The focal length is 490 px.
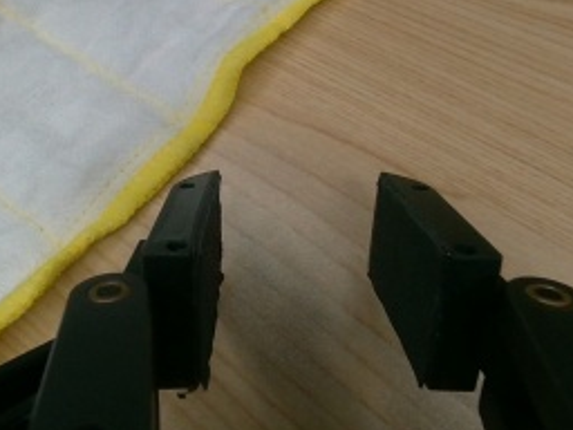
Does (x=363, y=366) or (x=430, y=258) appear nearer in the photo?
(x=430, y=258)

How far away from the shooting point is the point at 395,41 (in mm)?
153

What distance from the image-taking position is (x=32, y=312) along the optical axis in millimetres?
109

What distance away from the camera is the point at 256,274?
116 millimetres

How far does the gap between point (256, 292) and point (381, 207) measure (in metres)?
0.04

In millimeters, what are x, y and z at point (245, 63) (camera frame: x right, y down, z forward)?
(-13, -45, 143)

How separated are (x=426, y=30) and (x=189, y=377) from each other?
0.433 ft

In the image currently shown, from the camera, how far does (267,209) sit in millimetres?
124

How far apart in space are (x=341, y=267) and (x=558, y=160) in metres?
0.07

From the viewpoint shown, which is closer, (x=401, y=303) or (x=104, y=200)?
(x=401, y=303)

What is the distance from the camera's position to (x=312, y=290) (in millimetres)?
115

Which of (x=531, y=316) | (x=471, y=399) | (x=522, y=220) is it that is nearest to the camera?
(x=531, y=316)

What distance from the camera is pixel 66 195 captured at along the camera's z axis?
0.398 ft

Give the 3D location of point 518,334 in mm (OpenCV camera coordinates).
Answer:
(29, 15, 64)

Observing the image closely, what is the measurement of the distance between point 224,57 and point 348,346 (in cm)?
9.0

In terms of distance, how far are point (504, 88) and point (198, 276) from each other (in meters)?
0.12

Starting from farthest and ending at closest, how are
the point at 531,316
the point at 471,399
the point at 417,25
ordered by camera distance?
the point at 417,25
the point at 471,399
the point at 531,316

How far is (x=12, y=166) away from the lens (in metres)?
0.12

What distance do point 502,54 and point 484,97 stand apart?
0.065 ft

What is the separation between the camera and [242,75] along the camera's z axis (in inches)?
5.66

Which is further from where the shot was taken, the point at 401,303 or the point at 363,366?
the point at 363,366

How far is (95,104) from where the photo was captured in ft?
0.45

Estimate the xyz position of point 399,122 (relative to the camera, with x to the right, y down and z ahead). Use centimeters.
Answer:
(3.2, -2.6, 13.9)
